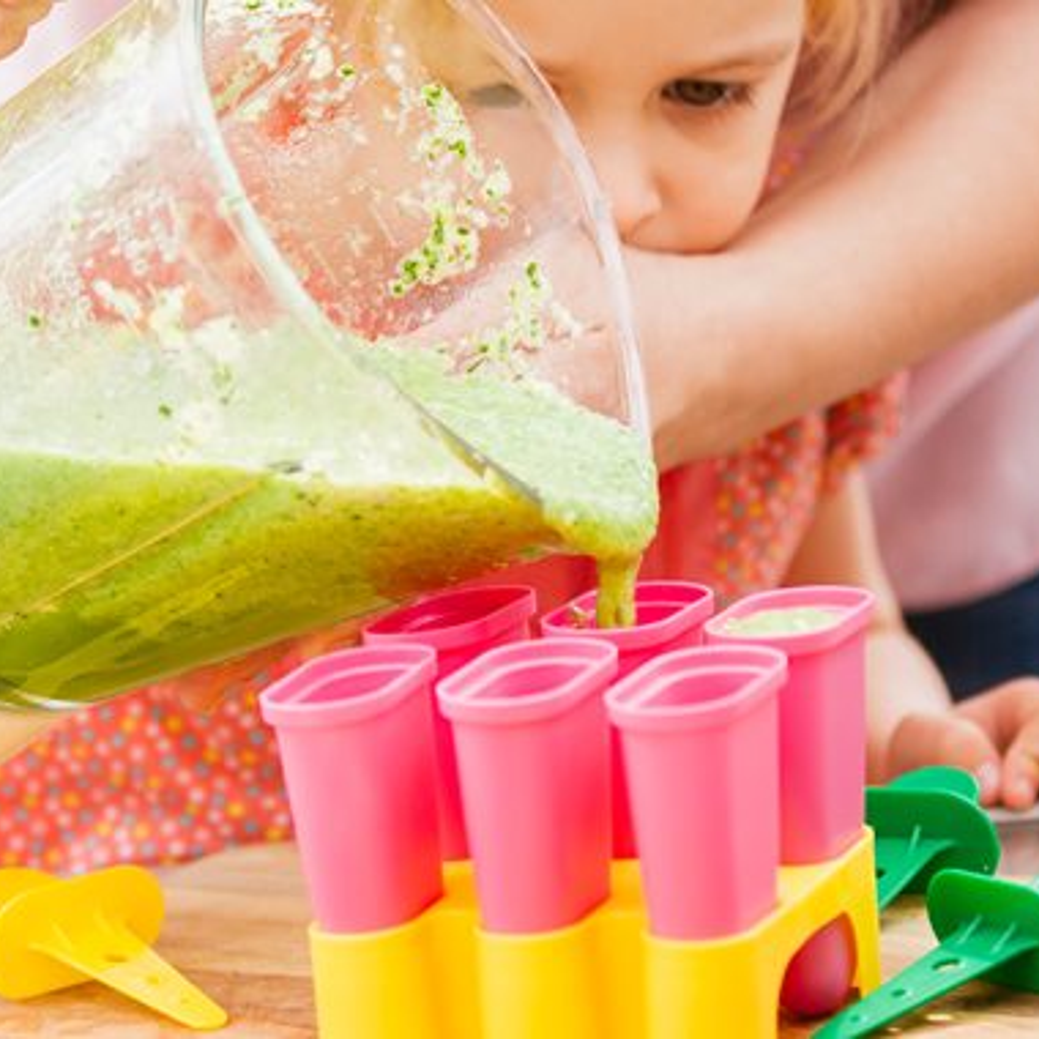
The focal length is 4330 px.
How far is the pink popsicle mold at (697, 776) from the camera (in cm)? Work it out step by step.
Edges: (697, 646), (697, 941)
Physical size: about 7.8 cm
Size in the image = 941 - 646 = 295 px
Distance from the camera = focal length * physical size / size in the image = 4330 * 7.8 / 295 = 114.5 cm
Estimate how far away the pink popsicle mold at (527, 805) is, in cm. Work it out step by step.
Edges: (525, 642), (525, 936)
Physical size: about 7.9 cm
Size in the image = 936 - 642 = 294 px
Distance from the camera = focal length * physical size / size in the image = 4330 * 7.9 / 294 = 116.4 cm
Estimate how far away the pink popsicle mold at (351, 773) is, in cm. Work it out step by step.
Edges: (349, 648), (359, 935)
Physical size: about 7.8 cm
Size in the image = sqrt((359 - 349)^2 + (935 - 648)^2) = 287 px
Distance from the camera = focal length * physical size / size in the image = 4330 * 7.8 / 287 = 117.7 cm
